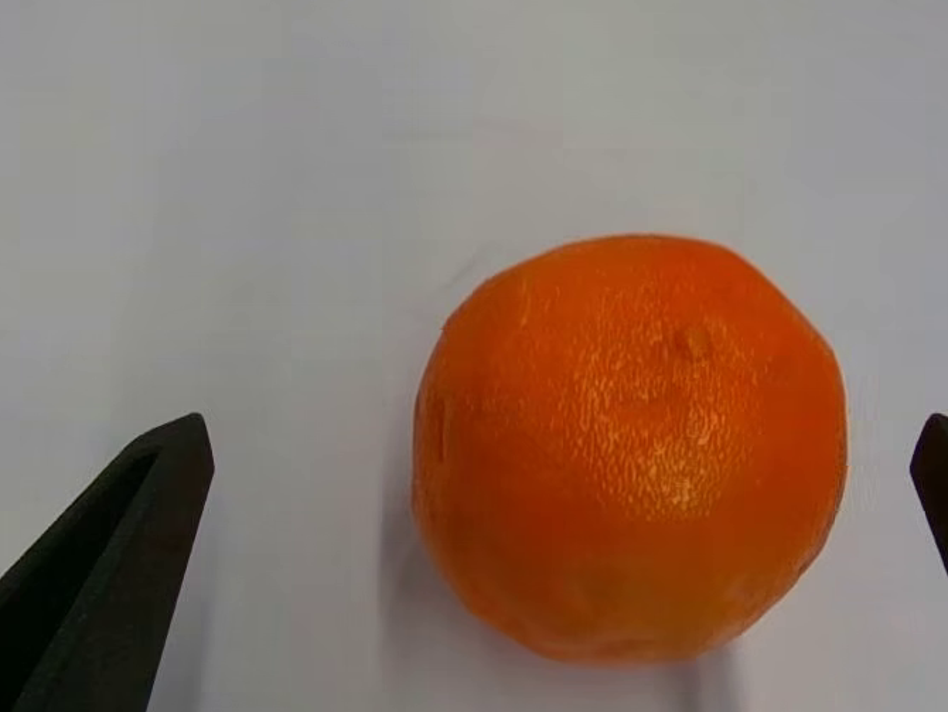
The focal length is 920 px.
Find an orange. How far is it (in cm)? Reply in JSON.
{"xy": [633, 457], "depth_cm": 13.4}
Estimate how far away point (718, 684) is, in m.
0.190
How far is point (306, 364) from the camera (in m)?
0.219
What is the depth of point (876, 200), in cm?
26.0
